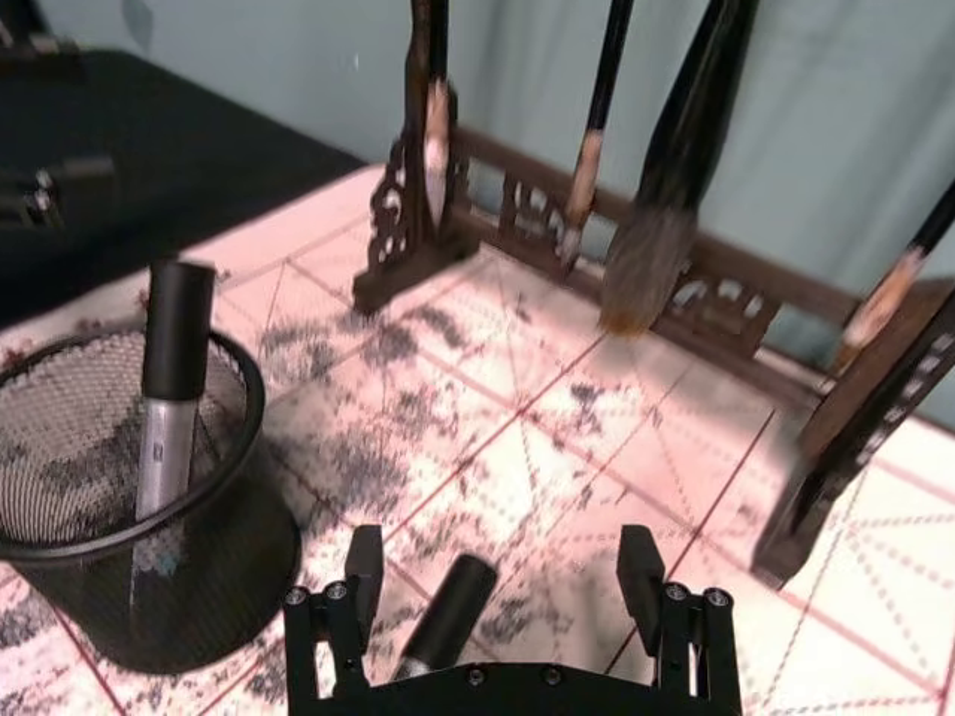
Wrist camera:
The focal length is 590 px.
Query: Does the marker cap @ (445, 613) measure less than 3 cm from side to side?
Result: Yes
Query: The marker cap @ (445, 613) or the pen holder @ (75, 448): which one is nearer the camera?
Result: marker cap
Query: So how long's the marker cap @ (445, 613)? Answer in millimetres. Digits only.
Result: 43
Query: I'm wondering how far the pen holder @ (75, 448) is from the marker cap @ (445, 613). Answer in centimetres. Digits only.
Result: 17.5
